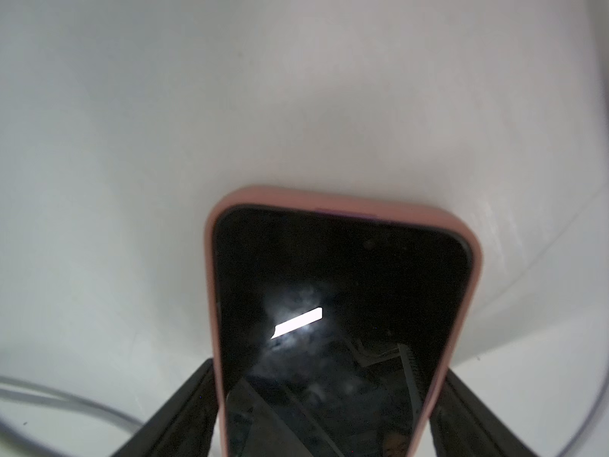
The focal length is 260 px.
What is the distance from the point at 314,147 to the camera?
69 millimetres

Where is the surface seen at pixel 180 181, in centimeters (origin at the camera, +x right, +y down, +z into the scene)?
(-3.6, -1.3, 7.8)

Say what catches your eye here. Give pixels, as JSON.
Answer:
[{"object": "phone", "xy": [337, 277]}]

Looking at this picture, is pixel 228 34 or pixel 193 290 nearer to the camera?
pixel 228 34

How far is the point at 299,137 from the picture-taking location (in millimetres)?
69

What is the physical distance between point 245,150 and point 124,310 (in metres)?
0.074

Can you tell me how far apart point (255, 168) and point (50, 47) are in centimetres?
5.7

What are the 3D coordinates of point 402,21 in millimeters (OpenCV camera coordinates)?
(22, -44, 56)

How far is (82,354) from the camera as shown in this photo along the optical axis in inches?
4.34

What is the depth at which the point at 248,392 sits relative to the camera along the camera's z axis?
9.1 centimetres

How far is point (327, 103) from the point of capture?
6.5cm

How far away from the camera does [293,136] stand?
69mm

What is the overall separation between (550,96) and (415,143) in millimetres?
33

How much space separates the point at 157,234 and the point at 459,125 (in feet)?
0.305

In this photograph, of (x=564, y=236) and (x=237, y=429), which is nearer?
(x=564, y=236)

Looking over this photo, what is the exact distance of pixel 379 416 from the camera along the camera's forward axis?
0.294ft

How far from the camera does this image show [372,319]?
0.077m
